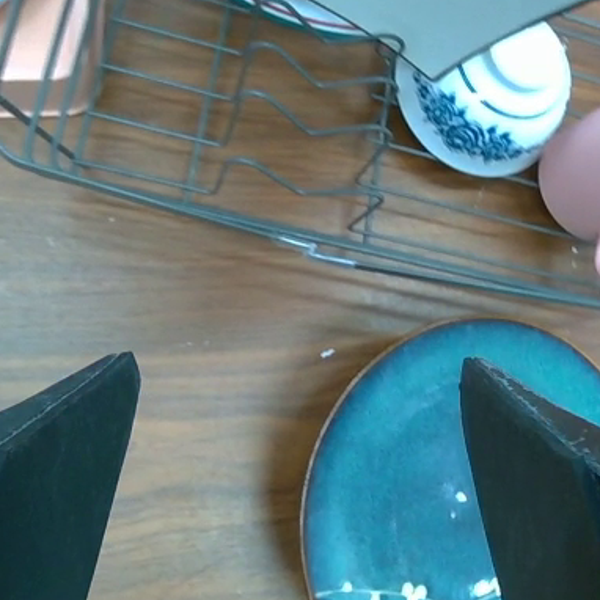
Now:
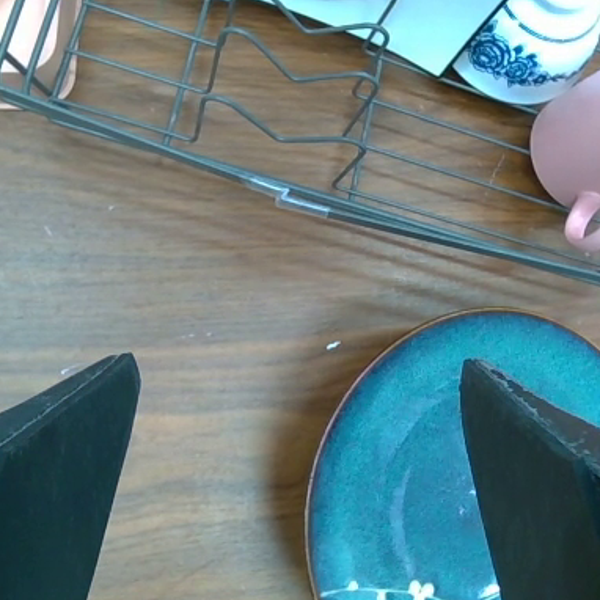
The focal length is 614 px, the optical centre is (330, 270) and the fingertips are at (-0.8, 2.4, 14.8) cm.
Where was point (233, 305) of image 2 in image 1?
[230, 314]
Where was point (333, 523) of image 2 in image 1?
[327, 526]
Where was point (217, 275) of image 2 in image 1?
[215, 285]
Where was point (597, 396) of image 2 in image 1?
[585, 401]
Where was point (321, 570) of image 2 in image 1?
[316, 572]
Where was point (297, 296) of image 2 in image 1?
[293, 305]
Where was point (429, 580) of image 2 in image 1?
[422, 582]
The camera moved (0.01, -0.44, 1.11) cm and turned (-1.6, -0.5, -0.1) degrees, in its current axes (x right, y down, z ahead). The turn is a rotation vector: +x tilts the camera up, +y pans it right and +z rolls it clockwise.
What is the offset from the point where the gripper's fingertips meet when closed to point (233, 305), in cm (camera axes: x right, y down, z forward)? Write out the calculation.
Match in image 1: (230, 314)
Lens distortion: small
Corrected for the turn = (230, 314) rotated by (1.6, 0.5, 0.1) degrees = (236, 297)
Parallax in y = 297 - 305 = -8 px, too small to triangulate
Estimated depth ≈ 35.7 cm
Right of the camera = (x - centre x) × depth / focal length = (233 - 330) × 35.7 / 614 = -5.6 cm
Down from the camera = (y - centre y) × depth / focal length = (305 - 270) × 35.7 / 614 = 2.0 cm
Offset = (right, down, depth) - fingertips = (-5.6, 2.0, 35.7) - (-0.8, 2.4, 14.8) = (-4.8, -0.4, 20.9) cm
Between the fingers? no
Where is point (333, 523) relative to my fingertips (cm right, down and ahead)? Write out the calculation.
Match in image 1: (327, 526)
Lens distortion: small
Corrected for the turn = (327, 526) rotated by (1.6, 0.5, 0.1) degrees = (332, 506)
Parallax in y = 506 - 523 = -17 px
Pixels from centre = 506 - 270 = 236 px
Depth = (focal length × move down - pixels from centre × move ahead) / parallax = (614 × (-0.44) - 236 × 1.11) / (-17) = (-270.16 - 261.96) / (-17) = -532.12 / (-17) = 31.3 cm
Right of the camera = (x - centre x) × depth / focal length = (333 - 330) × 31.3 / 614 = 0.2 cm
Down from the camera = (y - centre y) × depth / focal length = (523 - 270) × 31.3 / 614 = 12.9 cm
Offset = (right, down, depth) - fingertips = (0.2, 12.9, 31.3) - (-0.8, 2.4, 14.8) = (1.0, 10.5, 16.5) cm
Between the fingers? no
